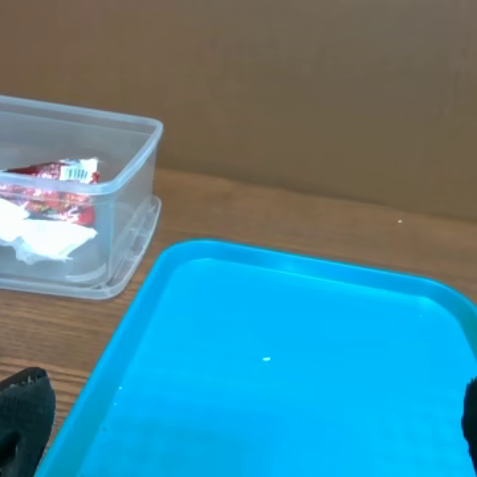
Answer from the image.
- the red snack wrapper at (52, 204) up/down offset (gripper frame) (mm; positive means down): 45
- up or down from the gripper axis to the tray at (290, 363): down
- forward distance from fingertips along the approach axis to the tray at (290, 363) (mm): 181
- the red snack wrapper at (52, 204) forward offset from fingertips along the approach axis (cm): 23
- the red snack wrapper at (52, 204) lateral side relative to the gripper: left
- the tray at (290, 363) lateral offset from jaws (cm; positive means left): -2
